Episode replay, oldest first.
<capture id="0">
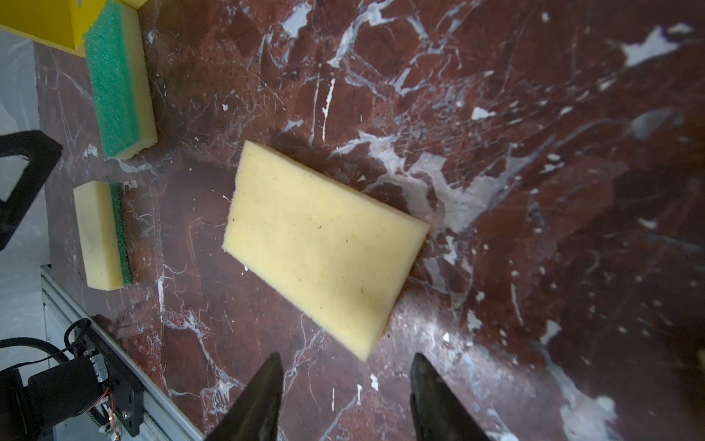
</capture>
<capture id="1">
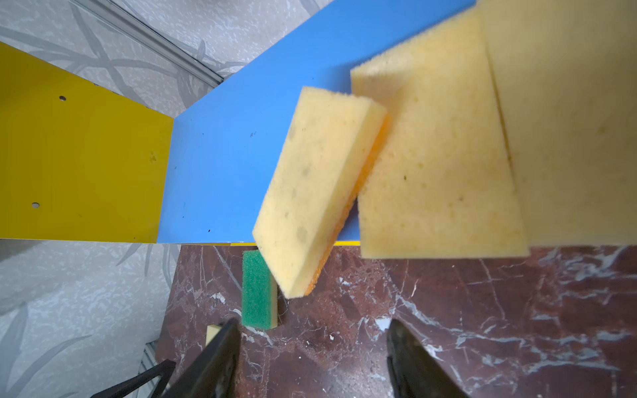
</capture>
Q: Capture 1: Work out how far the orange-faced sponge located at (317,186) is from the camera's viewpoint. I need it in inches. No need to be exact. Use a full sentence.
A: The distance from the camera to the orange-faced sponge located at (317,186) comes out to 5 in.
